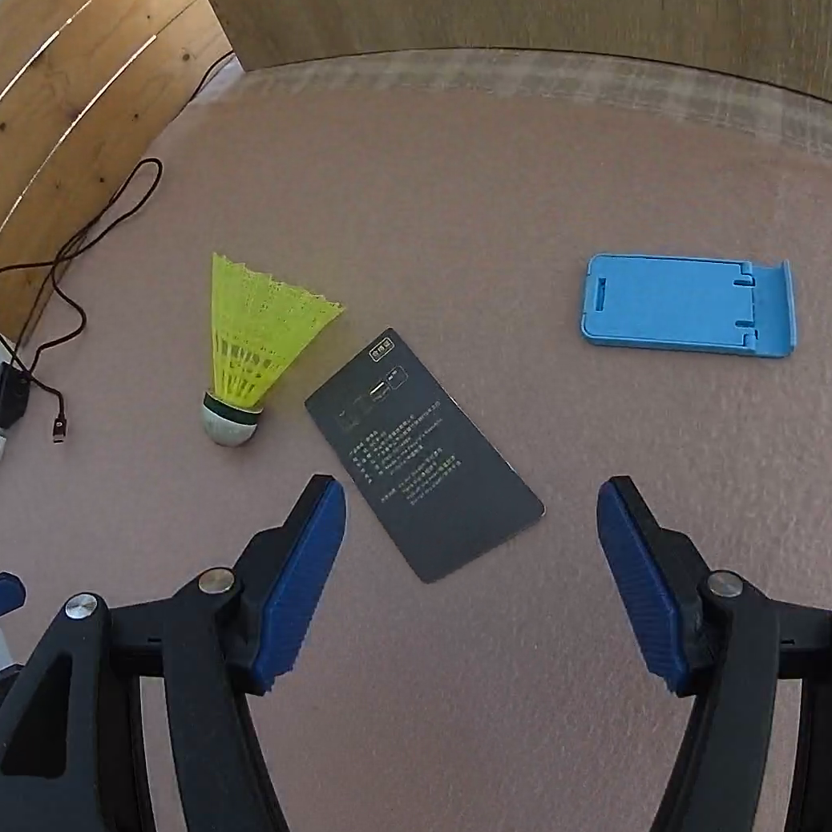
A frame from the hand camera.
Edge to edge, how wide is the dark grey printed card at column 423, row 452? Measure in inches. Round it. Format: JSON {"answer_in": 2}
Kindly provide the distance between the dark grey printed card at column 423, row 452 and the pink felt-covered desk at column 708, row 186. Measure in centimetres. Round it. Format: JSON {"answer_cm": 16}
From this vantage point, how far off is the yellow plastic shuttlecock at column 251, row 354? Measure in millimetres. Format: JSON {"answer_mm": 187}
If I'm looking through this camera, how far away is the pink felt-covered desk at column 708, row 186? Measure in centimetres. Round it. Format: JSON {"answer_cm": 18}
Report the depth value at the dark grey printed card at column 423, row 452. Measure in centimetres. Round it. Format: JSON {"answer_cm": 18}
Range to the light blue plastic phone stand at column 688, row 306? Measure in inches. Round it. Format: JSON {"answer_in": 6}
